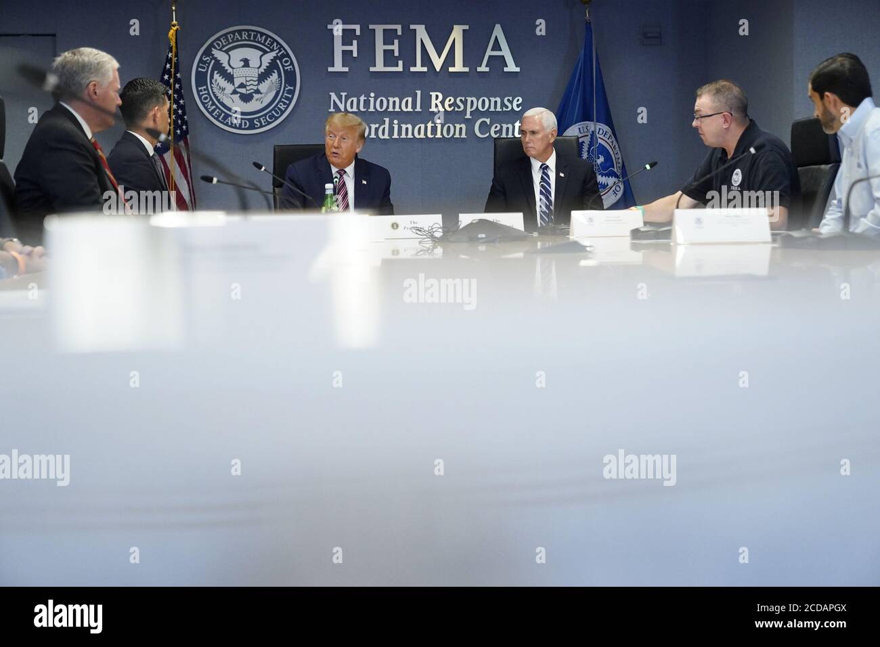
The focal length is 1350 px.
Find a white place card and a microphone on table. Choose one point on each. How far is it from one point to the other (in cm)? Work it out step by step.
White place card: at (721, 225), depth ≈ 406.6 cm
Microphone on table: at (668, 228), depth ≈ 433.9 cm
Difference in the image plane ≈ 11.4 cm
Depth difference = 433.9 - 406.6 = 27.3 cm
Distance = √(difference in the image plane² + depth difference²) = √(11.4² + 27.3²) = 29.6 cm
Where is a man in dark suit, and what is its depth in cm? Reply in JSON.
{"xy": [70, 144], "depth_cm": 377.8}
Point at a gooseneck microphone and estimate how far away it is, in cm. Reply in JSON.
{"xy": [716, 172], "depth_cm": 436.0}
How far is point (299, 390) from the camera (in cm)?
260.1
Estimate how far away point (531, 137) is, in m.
5.12
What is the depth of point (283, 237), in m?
3.25
